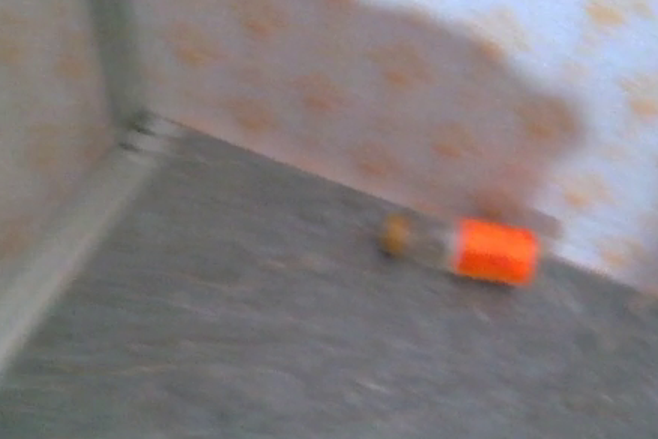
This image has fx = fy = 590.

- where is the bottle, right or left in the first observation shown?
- Right.
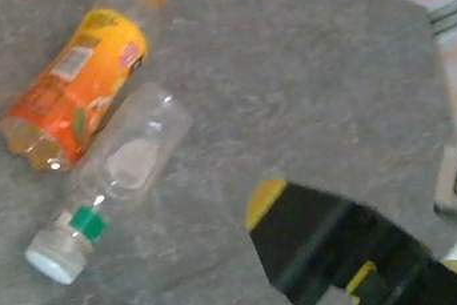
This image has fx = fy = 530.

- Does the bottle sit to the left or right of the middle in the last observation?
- Left.
